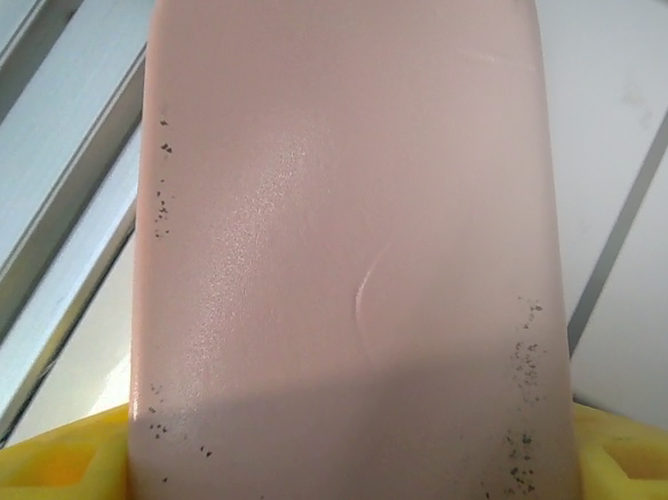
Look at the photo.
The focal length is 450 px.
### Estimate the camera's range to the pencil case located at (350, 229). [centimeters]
6.7

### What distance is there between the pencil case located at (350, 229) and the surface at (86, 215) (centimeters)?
7.0

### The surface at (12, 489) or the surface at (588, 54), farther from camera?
surface at (588, 54)

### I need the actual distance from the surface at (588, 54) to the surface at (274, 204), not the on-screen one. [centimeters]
9.1

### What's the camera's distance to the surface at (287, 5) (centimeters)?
7.3

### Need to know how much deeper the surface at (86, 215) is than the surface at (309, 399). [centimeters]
4.1

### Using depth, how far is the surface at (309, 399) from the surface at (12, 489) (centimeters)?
4.1

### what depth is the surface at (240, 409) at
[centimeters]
6.3

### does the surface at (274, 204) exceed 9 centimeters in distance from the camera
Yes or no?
no

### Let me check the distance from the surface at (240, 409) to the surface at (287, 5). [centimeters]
6.3

